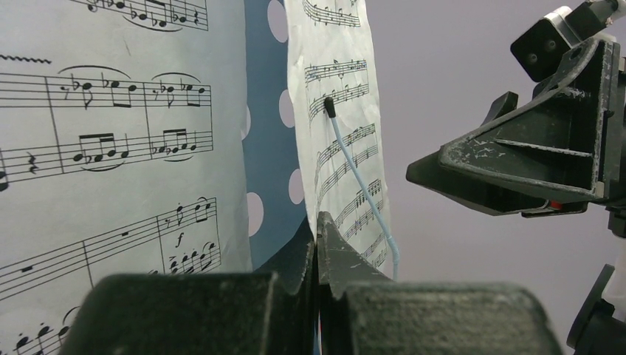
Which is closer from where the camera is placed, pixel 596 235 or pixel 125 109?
pixel 125 109

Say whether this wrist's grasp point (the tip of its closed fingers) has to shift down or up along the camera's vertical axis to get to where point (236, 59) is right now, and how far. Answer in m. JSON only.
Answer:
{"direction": "up", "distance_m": 0.070}

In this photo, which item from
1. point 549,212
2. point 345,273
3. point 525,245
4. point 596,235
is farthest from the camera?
point 525,245

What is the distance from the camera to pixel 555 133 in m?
0.187

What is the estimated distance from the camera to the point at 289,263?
0.092 meters

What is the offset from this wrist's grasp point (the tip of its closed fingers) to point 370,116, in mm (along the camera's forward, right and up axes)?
(117, 43, 70)

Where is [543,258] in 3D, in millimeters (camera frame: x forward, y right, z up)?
(521, 373, -133)

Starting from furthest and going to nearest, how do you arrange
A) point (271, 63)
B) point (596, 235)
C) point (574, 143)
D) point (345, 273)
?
point (596, 235) > point (574, 143) > point (271, 63) > point (345, 273)

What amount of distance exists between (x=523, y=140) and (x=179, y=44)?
0.185m

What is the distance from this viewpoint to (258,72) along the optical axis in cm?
15.1

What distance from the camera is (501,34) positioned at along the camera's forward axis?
0.511 metres

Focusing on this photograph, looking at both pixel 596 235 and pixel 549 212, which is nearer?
pixel 549 212

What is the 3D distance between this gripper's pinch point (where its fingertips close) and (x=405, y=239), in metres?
0.530

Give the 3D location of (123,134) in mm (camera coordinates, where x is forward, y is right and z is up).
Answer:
(92, -56, 12)

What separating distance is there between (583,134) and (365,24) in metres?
0.170

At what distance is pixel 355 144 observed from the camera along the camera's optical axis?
24.4 centimetres

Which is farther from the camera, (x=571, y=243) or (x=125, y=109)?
(x=571, y=243)

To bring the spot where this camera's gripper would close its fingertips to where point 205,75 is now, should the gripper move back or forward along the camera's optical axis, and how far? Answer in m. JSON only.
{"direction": "back", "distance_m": 0.029}

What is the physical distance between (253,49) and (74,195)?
96 mm

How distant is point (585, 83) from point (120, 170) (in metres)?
0.245

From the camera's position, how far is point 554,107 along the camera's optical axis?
189 millimetres

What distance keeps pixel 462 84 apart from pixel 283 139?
468 millimetres

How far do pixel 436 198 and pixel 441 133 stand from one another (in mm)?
120

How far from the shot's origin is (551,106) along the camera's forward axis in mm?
189

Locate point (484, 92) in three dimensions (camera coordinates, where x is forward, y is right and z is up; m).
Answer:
(0.532, 0.279, 0.143)

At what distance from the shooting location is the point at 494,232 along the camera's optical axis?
557mm

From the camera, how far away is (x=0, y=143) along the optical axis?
6.8cm
